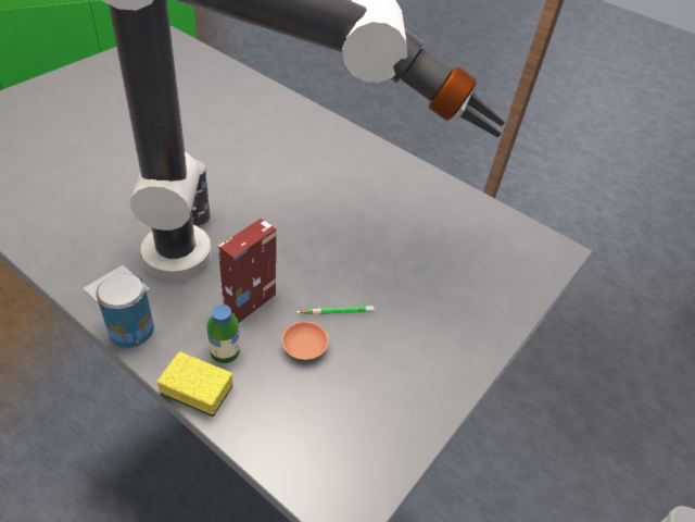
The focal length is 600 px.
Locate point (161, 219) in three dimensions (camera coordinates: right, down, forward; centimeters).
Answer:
(-31.3, -7.0, 101.6)

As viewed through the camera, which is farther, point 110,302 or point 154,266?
point 154,266

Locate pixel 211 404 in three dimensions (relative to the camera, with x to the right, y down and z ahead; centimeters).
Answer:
(-20.6, 21.5, 91.1)

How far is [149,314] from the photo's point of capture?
0.998 meters

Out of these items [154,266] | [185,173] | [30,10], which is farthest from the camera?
[30,10]

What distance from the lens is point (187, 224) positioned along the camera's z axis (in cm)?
107.1

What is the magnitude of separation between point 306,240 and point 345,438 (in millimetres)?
435

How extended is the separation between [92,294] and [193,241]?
0.651ft

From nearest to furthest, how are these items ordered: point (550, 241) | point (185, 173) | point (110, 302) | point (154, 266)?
point (110, 302) < point (185, 173) < point (154, 266) < point (550, 241)

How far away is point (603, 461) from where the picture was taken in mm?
1974

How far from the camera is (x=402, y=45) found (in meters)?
0.888

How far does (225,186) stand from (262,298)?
1.131 feet

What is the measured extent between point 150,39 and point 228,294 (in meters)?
0.418

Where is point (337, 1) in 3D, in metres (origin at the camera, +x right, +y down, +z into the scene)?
(-0.015, -0.371, 0.865)

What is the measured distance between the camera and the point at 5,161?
1.306 m

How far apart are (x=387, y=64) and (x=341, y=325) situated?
0.451 metres

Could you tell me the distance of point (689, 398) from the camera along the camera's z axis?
2175mm

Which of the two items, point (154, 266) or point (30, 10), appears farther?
point (30, 10)

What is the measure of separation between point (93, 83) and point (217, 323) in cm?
93.0

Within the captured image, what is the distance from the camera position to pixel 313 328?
105.6 centimetres

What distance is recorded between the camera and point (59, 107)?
146.1 centimetres

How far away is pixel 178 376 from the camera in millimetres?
937

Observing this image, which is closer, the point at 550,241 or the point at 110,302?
the point at 110,302
